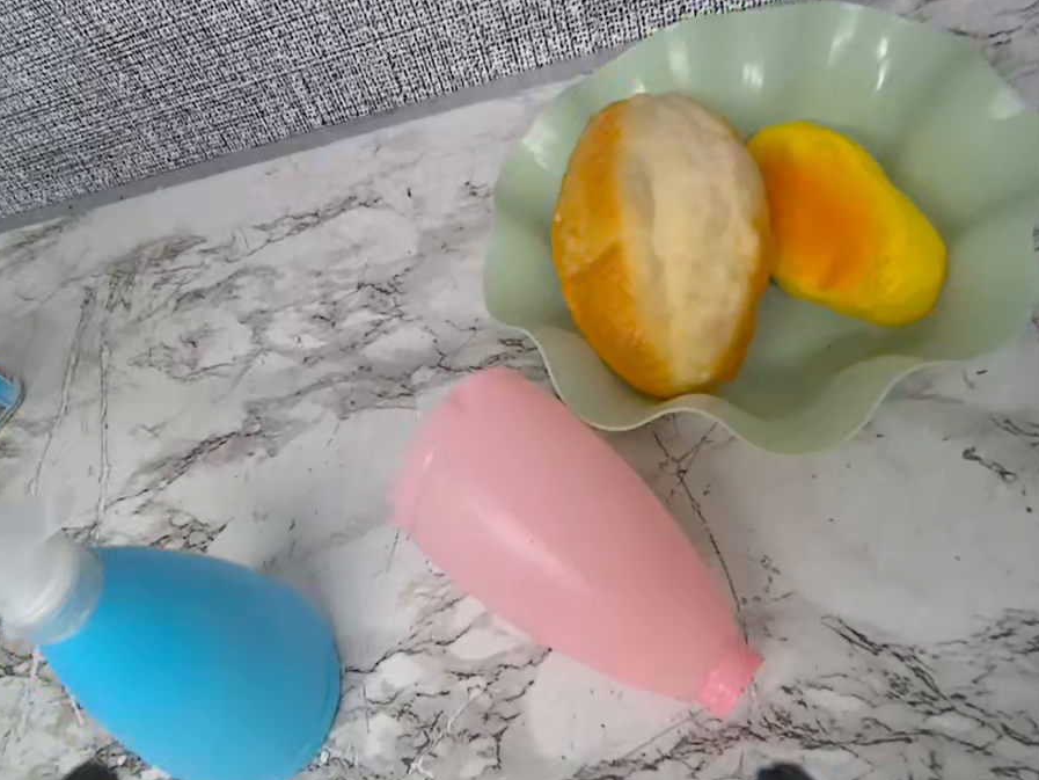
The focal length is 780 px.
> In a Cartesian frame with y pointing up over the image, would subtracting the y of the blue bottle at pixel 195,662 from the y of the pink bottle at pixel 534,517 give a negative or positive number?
positive
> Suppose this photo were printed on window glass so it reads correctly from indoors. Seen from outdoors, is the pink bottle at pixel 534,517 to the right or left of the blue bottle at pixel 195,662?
left
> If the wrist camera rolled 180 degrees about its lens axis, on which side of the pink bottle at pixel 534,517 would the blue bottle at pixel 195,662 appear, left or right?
right
